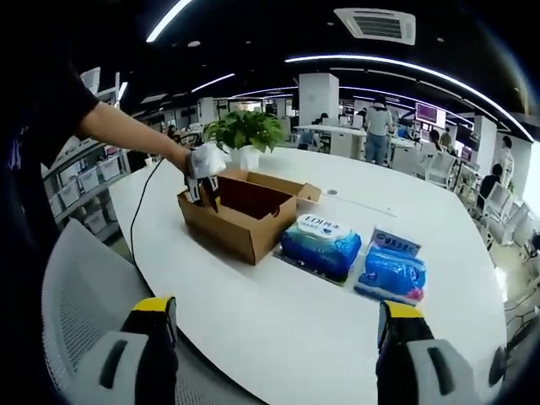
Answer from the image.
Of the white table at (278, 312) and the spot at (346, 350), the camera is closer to the spot at (346, 350).
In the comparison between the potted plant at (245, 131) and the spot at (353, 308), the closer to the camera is the spot at (353, 308).
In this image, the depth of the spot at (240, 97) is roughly 524.4 cm.
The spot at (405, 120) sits 415.4 cm from the camera.
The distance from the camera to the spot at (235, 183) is 50.0 cm.
